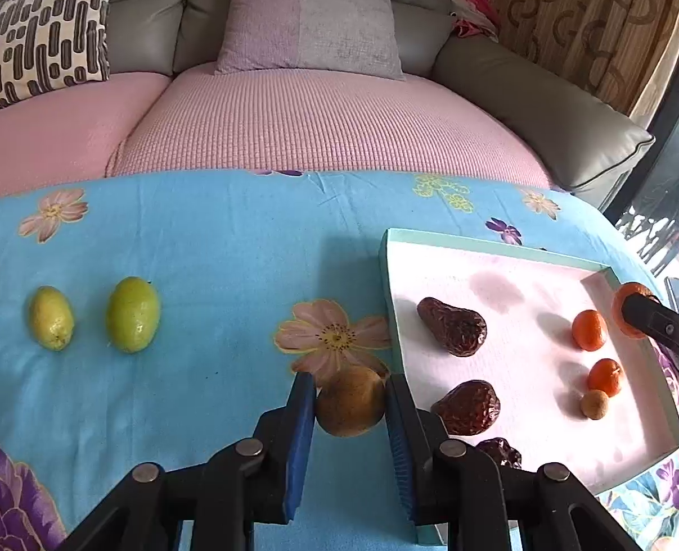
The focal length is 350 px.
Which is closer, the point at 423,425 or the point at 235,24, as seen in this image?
the point at 423,425

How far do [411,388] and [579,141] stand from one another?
2.018 feet

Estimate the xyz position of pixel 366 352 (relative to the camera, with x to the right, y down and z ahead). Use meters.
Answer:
(0.018, 0.053, 0.232)

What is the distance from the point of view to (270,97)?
0.496m

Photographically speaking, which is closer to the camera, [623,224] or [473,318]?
[473,318]

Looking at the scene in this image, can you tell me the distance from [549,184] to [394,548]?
628mm

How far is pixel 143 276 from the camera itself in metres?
0.238

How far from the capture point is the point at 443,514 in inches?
2.38

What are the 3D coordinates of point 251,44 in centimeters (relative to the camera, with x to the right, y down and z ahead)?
(-17.6, -46.5, 56.2)

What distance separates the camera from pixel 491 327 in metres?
0.261

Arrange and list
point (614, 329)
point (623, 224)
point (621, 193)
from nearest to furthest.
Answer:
1. point (614, 329)
2. point (621, 193)
3. point (623, 224)

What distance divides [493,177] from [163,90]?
2.371 feet

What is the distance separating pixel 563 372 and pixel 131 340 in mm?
330

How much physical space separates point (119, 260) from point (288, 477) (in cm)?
25.0

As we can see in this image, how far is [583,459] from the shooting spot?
188 millimetres

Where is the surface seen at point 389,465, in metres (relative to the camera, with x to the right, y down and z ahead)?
(0.029, 0.111, 0.179)

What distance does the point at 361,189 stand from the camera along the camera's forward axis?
35.7 centimetres

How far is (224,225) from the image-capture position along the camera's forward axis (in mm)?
287

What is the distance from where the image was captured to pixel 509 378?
0.754 feet

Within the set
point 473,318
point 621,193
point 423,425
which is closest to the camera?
point 423,425

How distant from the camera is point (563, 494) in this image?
52 millimetres

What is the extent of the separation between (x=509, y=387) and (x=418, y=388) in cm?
7.5

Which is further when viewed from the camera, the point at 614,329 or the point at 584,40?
the point at 584,40
